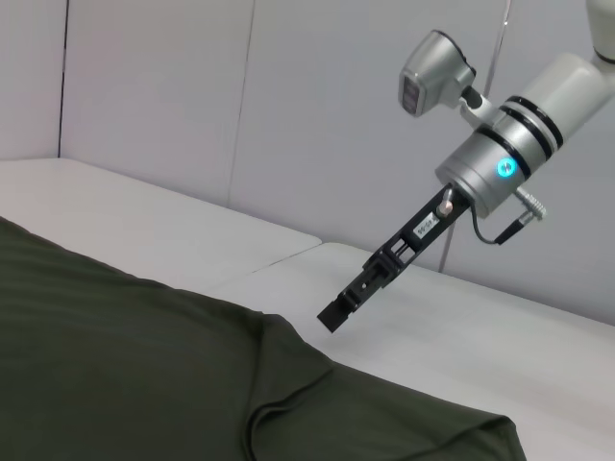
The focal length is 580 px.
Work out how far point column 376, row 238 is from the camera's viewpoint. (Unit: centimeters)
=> 90.8 centimeters
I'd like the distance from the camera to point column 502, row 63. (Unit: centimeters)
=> 78.2 centimeters
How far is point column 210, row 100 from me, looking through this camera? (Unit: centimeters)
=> 100.1 centimeters
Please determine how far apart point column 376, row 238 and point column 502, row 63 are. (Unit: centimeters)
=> 30.4 centimeters
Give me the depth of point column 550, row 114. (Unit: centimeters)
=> 48.1 centimeters
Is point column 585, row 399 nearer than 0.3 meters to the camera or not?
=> No
